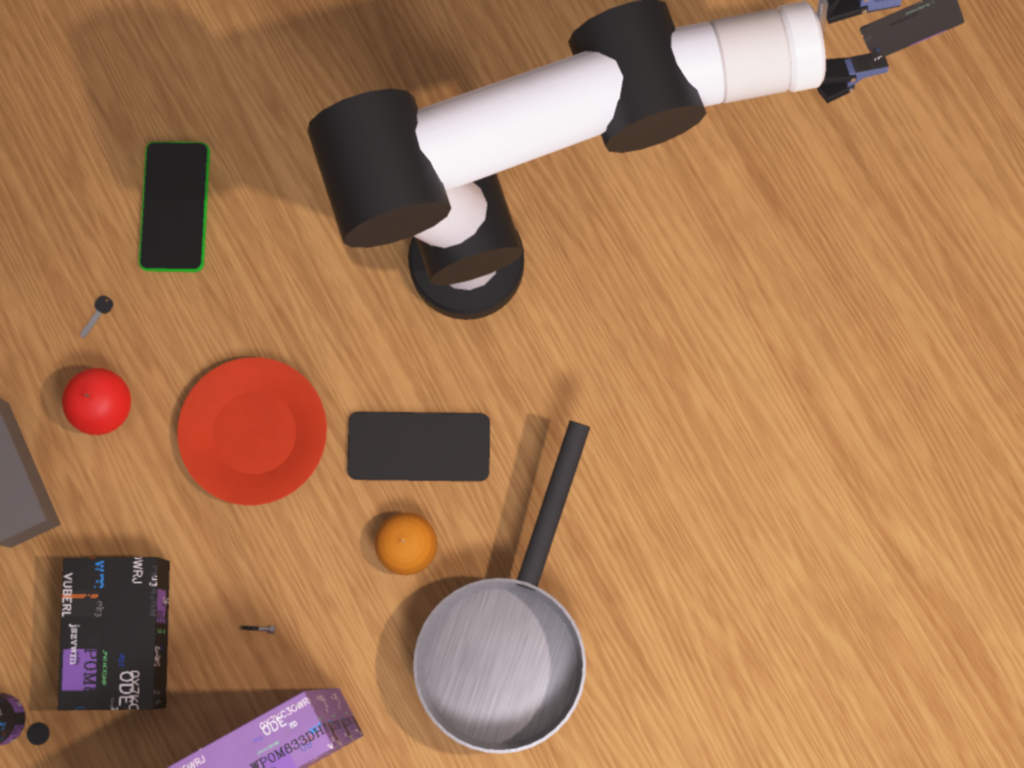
Quick one: depth of the plate at (252,431)? Tell me briefly.
Roughly 1.75 m from the viewpoint.
The coin at (38,733) — depth? Tell me briefly.
About 1.70 m from the camera.
what is distance of the key at (100,310) to the camera
Answer in a sentence.
The camera is 1.77 m from the key at (100,310).
